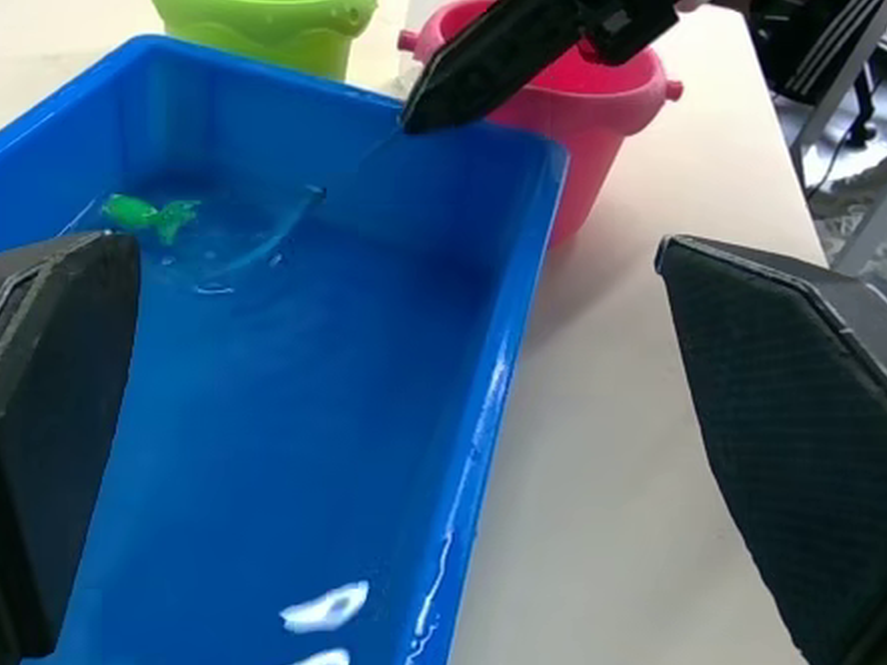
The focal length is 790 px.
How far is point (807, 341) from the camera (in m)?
0.070
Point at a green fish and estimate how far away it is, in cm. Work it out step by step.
Pixel: (133, 215)
Endpoints: (106, 217), (188, 223)
Apparent span = √((188 − 106)² + (223 − 217)²) = 82 px
Real span ≈ 3.4 cm
Depth = focal length × real span ÷ apparent span = 790 × 3.4 ÷ 82 = 32.8 cm
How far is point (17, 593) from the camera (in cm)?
6.5
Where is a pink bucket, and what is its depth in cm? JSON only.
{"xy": [623, 99], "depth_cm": 27.8}
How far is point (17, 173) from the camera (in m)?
0.271
